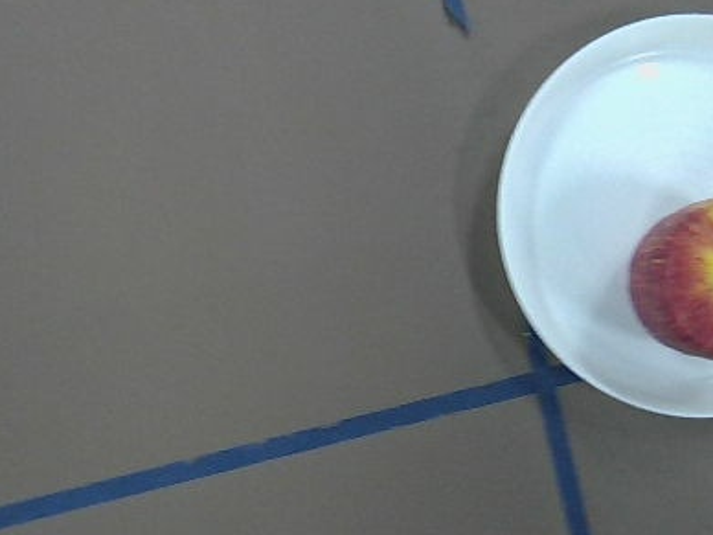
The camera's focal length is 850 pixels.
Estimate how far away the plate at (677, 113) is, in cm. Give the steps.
Real span: about 18.6 cm
Opposite edges: (696, 15), (696, 416)
Span in pixels = 416 - 15 = 401 px
Distance from the camera = focal length * real span / span in pixels = 850 * 18.6 / 401 = 39.4 cm
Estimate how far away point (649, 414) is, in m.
0.397
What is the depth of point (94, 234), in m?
0.395
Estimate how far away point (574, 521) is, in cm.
39.3
